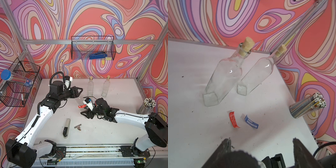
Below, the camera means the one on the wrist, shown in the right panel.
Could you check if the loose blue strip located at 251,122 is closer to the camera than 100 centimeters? Yes
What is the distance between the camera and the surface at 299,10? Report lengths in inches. Roughly 25.1 inches.
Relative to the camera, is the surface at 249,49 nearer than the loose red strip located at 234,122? Yes
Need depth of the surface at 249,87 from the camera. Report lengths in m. 0.466 meters from the camera.
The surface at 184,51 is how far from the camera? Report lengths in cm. About 45.1 centimeters from the camera.
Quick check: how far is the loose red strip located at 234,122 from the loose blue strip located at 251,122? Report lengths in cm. 7.8 centimeters or so.
